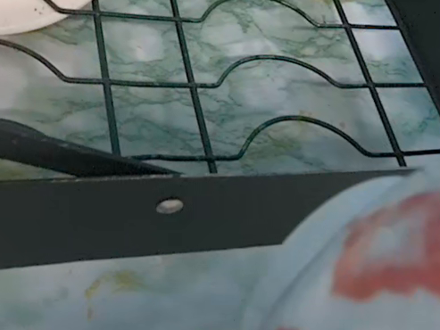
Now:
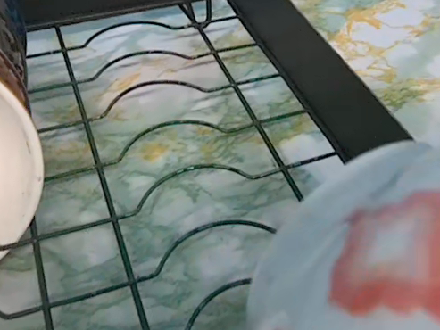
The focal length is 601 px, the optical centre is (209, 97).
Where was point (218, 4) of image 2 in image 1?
out of view
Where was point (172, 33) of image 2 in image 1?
out of view
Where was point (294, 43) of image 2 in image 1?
out of view
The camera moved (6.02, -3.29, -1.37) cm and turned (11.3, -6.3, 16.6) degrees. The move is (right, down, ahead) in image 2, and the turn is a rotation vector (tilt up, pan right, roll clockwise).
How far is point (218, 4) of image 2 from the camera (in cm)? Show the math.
Match in image 1: out of view, so can't triangulate
Estimated depth: about 45.1 cm
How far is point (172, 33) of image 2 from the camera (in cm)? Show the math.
Match in image 1: out of view, so can't triangulate
Estimated depth: about 43.1 cm
